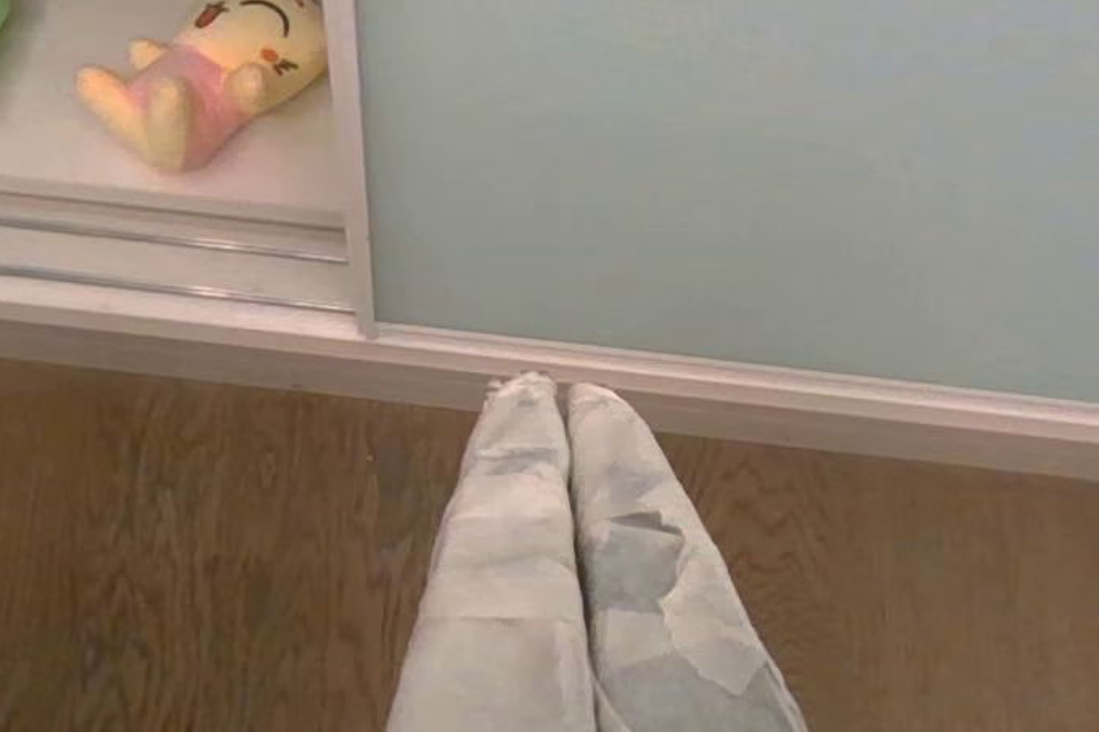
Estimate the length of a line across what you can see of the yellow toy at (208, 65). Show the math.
True span ~ 7.8 cm
Opposite edges: (184, 24), (246, 127)
Span in pixels = sqrt((246 - 184)**2 + (127 - 24)**2) = 120 px
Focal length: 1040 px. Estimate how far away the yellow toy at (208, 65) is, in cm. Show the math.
Distance = focal length * true span / span in pixels = 1040 * 7.8 / 120 = 67.6 cm
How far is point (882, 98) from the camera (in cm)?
46.8
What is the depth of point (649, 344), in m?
0.670
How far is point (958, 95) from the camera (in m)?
0.462
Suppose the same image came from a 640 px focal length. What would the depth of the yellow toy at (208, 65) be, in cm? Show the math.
Distance = focal length * true span / span in pixels = 640 * 7.8 / 120 = 41.6 cm
